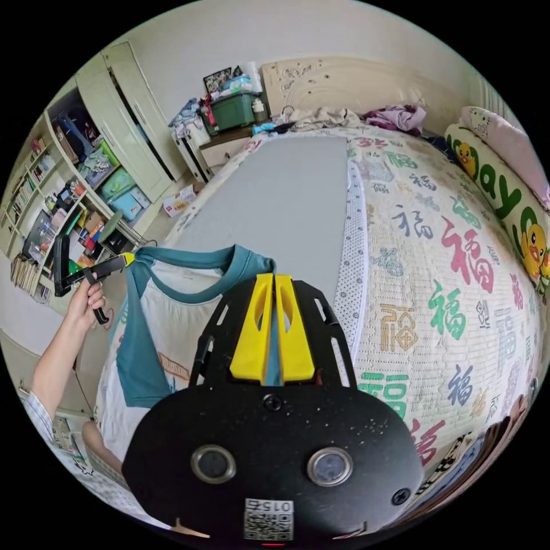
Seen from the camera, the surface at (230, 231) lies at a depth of 41.8 cm.
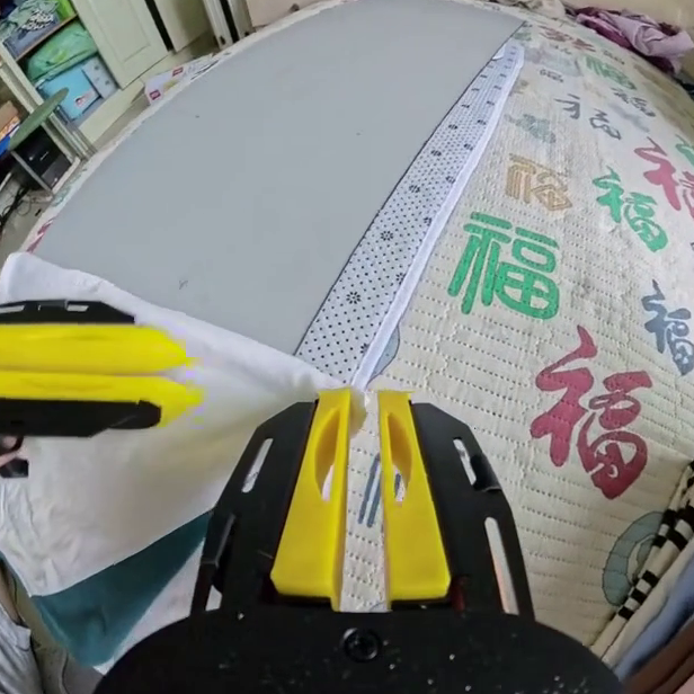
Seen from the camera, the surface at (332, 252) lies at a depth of 25.7 cm.
